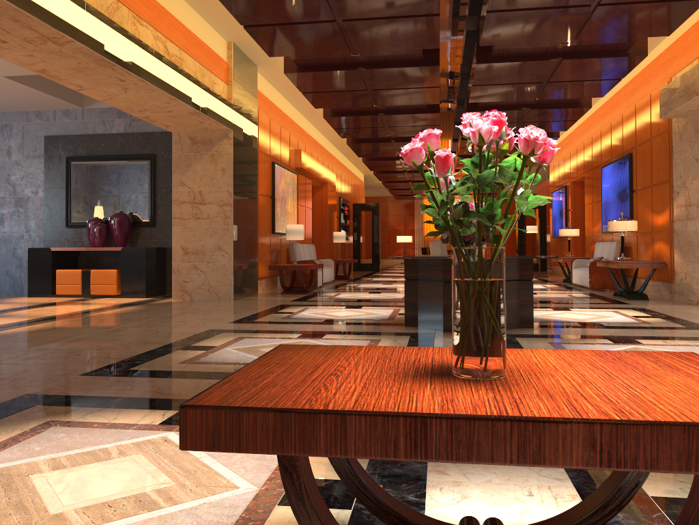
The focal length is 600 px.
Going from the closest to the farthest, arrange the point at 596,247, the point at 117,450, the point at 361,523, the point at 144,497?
the point at 361,523
the point at 144,497
the point at 117,450
the point at 596,247

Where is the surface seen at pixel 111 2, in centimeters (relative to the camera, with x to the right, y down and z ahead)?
(-249, -247, 633)

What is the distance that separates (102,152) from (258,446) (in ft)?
36.9

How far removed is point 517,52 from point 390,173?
39.2 ft

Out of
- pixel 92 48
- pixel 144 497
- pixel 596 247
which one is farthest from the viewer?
pixel 596 247

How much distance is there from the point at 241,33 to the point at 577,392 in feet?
30.1

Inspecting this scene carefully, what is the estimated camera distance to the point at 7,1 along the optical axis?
4.67 meters

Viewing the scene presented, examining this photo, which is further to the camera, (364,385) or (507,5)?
(507,5)

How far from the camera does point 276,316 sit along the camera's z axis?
24.4 feet

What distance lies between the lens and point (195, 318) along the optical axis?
7175 millimetres

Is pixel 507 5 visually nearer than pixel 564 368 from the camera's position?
No

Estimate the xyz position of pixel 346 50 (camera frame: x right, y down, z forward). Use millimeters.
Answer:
(-38, -2328, 7527)

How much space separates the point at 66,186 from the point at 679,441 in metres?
11.9

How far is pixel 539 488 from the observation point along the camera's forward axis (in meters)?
2.07

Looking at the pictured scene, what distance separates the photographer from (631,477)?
1.48 meters

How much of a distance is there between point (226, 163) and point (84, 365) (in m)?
5.87

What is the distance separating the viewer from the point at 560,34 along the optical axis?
6.98m

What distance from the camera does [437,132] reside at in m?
1.36

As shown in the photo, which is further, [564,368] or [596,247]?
[596,247]

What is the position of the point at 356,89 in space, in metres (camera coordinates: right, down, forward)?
(0.11, -2.30, 9.33)

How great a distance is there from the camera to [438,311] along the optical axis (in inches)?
241

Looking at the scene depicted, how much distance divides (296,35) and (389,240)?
27003mm

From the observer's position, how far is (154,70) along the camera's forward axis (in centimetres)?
707
